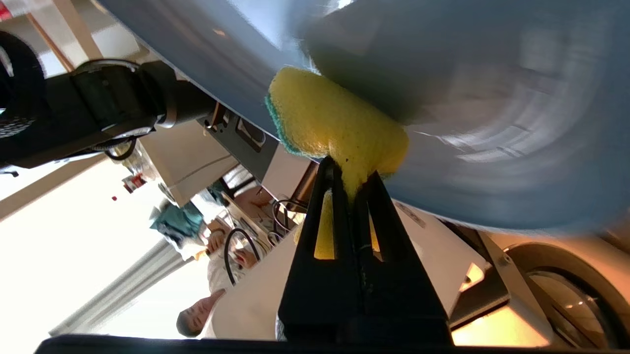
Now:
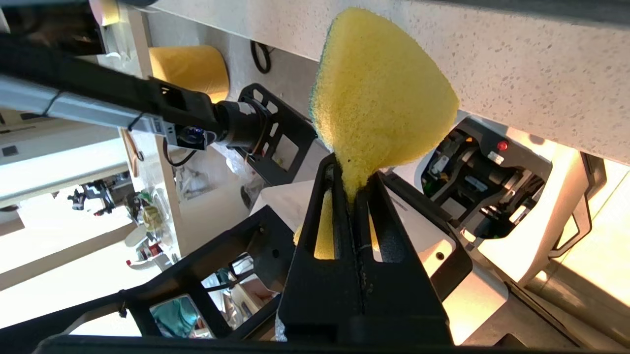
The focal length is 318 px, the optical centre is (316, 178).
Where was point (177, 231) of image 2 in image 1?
[156, 165]
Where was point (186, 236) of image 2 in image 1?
[168, 166]
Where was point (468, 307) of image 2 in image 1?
[498, 337]
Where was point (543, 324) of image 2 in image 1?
out of view
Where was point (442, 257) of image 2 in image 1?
[469, 281]
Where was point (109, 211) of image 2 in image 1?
hidden
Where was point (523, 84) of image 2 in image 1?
out of view
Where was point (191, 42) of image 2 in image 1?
out of view
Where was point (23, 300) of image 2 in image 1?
[30, 225]
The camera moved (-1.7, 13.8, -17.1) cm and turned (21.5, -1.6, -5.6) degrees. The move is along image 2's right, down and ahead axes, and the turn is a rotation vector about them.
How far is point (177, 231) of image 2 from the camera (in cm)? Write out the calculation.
Same point in image 1: (156, 165)
Lens distortion: small
Corrected for the turn = (156, 165) rotated by (-21.5, 1.6, 5.6) degrees = (156, 271)
Parallax in y = 271 - 231 = 40 px
Pixels from centre = 271 - 178 = 93 px
Depth = (focal length * move down - pixels from centre * move ahead) / parallax = (318 * 13.8 - 93 * (-17.1)) / 40 = (4388.4 - (-1590.3)) / 40 = 5978.7 / 40 = 149.5 cm
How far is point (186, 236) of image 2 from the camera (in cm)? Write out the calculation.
Same point in image 1: (168, 166)
Lens distortion: small
Corrected for the turn = (168, 166) rotated by (-21.5, 1.6, 5.6) degrees = (168, 274)
Parallax in y = 274 - 236 = 38 px
Pixels from centre = 274 - 178 = 96 px
Depth = (focal length * move down - pixels from centre * move ahead) / parallax = (318 * 13.8 - 96 * (-17.1)) / 38 = (4388.4 - (-1641.6)) / 38 = 6030 / 38 = 158.7 cm
